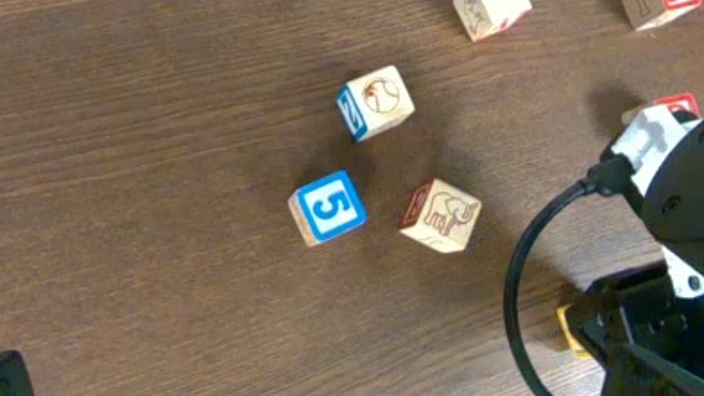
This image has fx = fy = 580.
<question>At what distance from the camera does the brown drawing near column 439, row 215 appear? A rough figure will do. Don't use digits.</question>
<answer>thirty-two centimetres</answer>
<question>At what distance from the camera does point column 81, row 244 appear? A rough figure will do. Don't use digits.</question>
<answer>thirty centimetres</answer>
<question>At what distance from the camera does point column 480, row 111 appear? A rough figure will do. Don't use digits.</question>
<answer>thirty-seven centimetres</answer>
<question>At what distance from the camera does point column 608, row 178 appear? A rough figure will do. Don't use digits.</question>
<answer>twenty-seven centimetres</answer>
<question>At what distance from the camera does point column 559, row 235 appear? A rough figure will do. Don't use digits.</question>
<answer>thirty-seven centimetres</answer>
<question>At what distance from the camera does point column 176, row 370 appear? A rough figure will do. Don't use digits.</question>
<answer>thirty centimetres</answer>
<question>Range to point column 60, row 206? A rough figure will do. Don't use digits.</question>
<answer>thirty centimetres</answer>
